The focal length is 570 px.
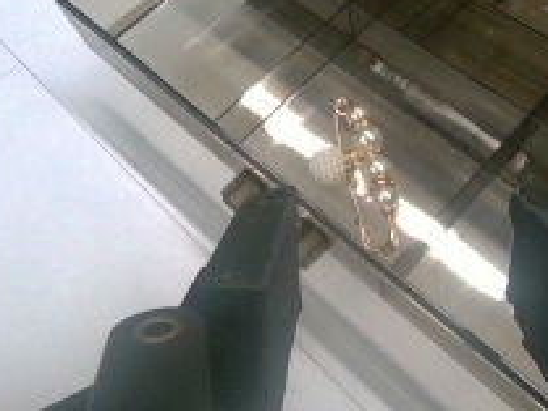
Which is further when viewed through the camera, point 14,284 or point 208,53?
point 208,53

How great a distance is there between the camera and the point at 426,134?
220 millimetres

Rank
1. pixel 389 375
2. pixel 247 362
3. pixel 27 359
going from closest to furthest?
pixel 247 362 → pixel 389 375 → pixel 27 359

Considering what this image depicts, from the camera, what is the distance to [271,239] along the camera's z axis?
8.9cm

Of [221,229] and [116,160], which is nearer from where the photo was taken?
[221,229]

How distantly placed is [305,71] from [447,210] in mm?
88

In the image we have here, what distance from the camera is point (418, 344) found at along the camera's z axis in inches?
7.19

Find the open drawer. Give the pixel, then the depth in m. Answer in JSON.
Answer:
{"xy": [195, 6], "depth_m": 0.274}

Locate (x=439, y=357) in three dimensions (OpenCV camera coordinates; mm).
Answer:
(54, 49, 179)

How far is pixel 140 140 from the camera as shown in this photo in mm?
240

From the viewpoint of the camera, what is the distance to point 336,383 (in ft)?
0.595

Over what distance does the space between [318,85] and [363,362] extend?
0.117 metres

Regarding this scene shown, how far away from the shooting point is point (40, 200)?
233 mm

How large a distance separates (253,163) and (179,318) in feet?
0.278

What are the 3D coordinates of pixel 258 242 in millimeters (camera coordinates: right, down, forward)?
(-2, 6, 89)

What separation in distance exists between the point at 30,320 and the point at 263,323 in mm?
158

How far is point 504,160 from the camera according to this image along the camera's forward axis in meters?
0.201

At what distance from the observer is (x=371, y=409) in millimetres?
176
